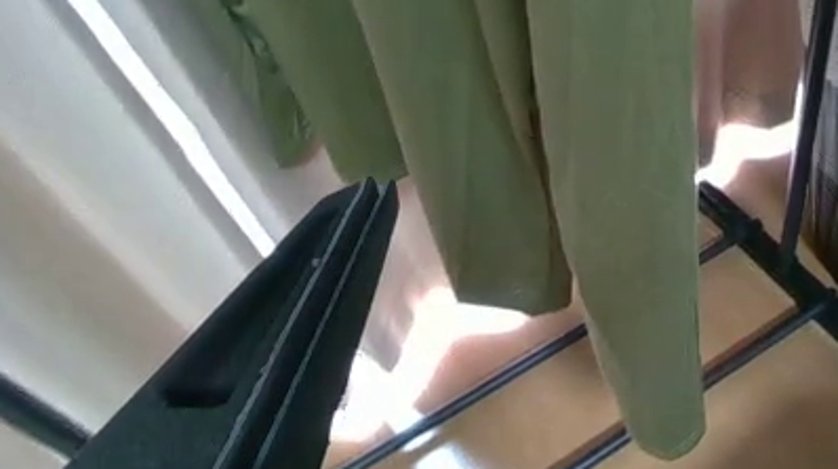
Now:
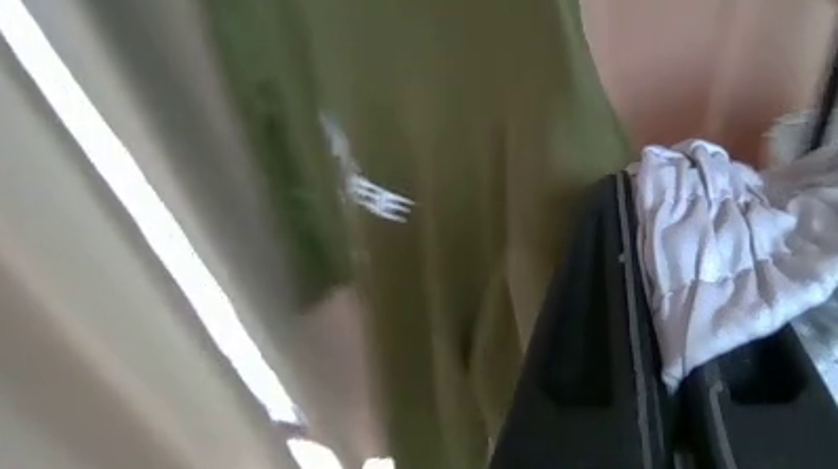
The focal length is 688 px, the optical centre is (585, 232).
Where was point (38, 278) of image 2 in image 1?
out of view
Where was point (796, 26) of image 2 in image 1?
out of view
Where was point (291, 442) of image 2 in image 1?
hidden
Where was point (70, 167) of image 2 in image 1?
out of view
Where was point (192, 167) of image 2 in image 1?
out of view
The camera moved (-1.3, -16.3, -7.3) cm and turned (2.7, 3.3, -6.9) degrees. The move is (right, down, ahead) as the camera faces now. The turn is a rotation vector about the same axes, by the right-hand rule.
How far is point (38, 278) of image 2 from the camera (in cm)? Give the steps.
Same point in image 1: out of view, so can't triangulate
Depth by eye ≈ 57.5 cm
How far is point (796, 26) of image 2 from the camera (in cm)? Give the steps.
Same point in image 1: out of view, so can't triangulate
Depth by eye ≈ 82.4 cm
